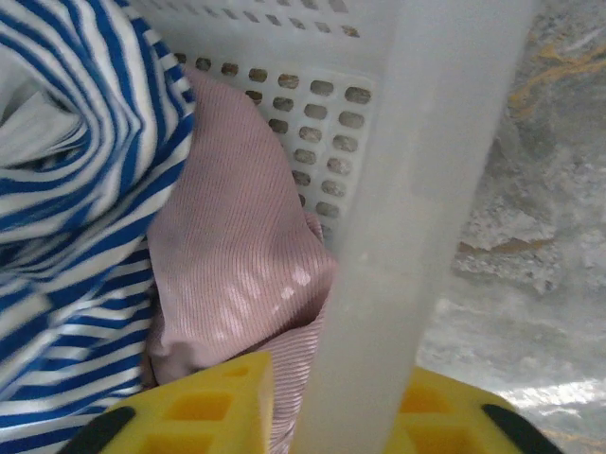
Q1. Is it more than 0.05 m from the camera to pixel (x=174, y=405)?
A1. yes

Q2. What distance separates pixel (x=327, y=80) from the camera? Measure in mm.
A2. approx. 152 mm

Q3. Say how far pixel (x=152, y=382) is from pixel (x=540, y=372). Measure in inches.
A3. approx. 5.7 in

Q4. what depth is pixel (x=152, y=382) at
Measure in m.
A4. approx. 0.141 m

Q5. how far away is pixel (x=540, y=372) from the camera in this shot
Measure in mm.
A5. approx. 135 mm

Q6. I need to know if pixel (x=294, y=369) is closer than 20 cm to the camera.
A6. yes

